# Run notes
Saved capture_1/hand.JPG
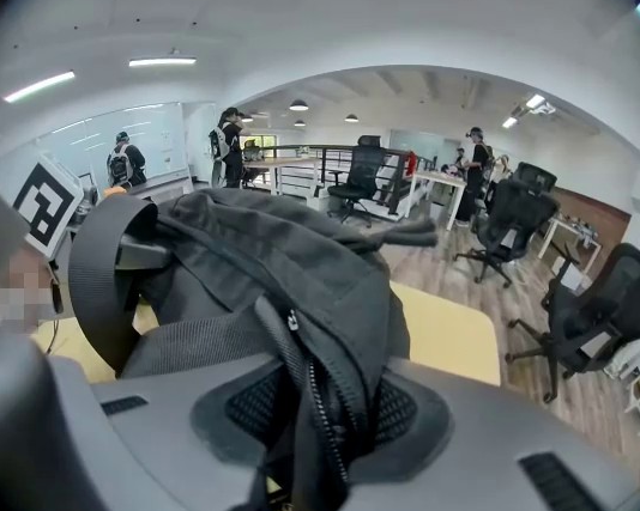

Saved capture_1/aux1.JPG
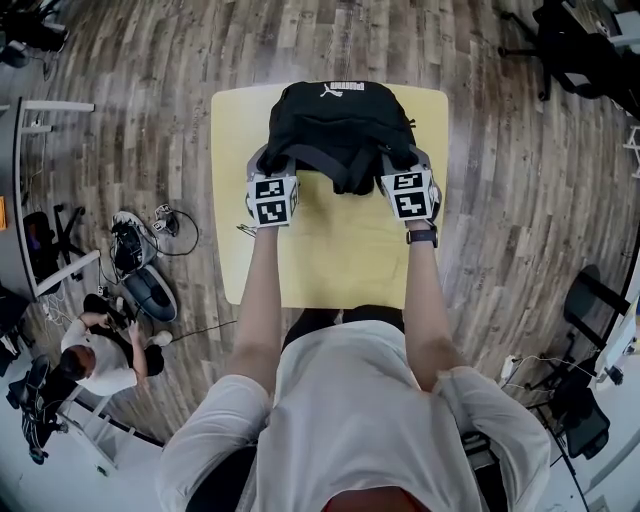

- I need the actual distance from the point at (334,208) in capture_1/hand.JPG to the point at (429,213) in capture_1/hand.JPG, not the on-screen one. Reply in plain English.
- roughly 188 cm
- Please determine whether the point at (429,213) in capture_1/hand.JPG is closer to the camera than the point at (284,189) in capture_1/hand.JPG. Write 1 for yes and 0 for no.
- 1
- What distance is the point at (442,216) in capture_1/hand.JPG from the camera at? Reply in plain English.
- Close to 300 cm.
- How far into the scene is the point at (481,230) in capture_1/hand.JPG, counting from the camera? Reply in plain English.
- The depth is 131 cm.
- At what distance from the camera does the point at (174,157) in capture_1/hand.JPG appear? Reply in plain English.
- Close to 329 cm.
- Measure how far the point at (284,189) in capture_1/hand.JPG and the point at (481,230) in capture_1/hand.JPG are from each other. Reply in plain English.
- I'd say 352 cm.
